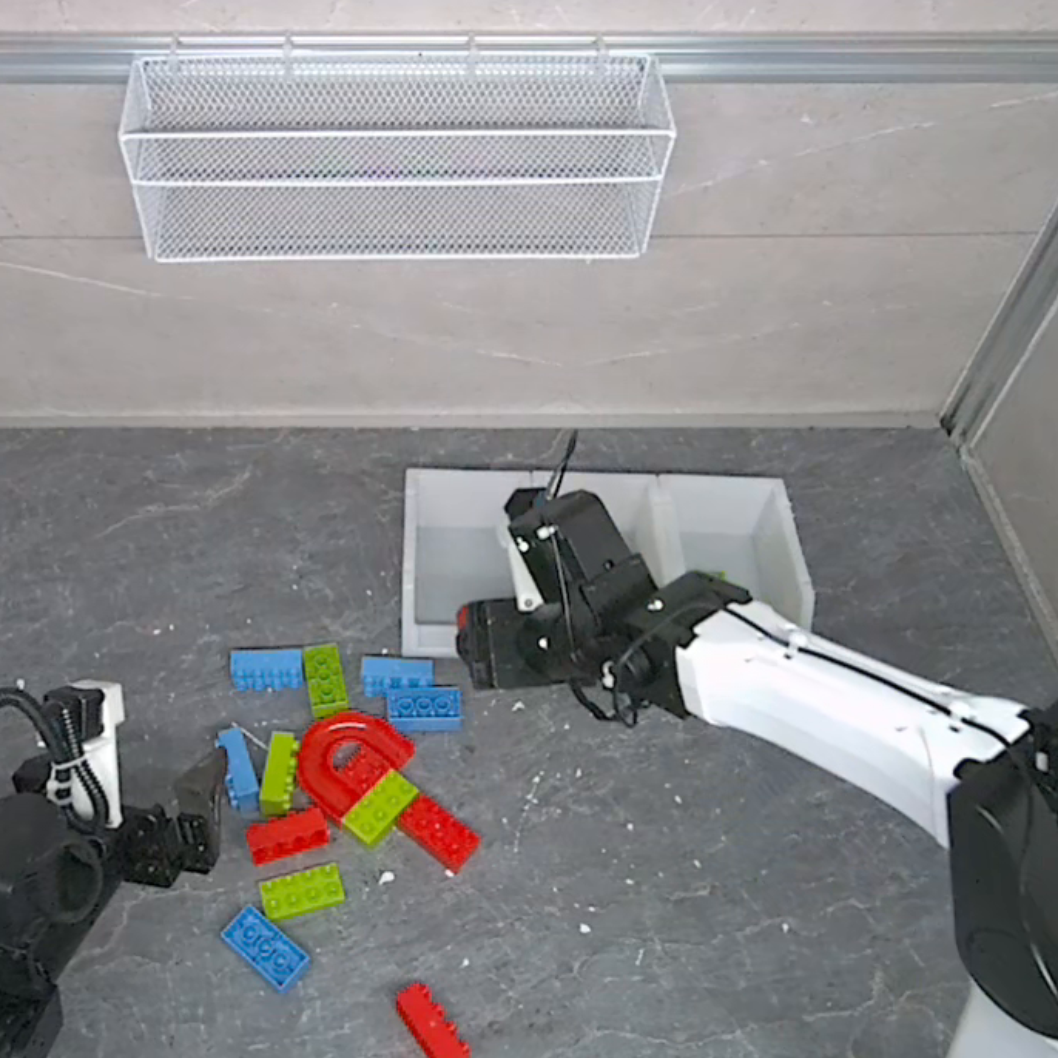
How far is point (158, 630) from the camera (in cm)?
106.5
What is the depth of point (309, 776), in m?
0.951
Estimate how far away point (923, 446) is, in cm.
123.6
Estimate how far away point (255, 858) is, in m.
0.903
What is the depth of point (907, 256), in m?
1.111
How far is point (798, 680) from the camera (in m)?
0.585
